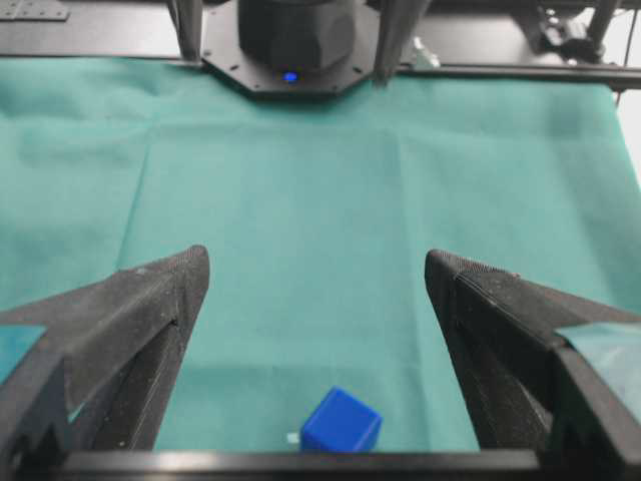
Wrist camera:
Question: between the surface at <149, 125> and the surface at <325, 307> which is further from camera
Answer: The surface at <149, 125>.

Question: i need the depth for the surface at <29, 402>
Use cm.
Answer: 9 centimetres.

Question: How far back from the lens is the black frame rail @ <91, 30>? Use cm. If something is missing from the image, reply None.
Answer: 73 centimetres.

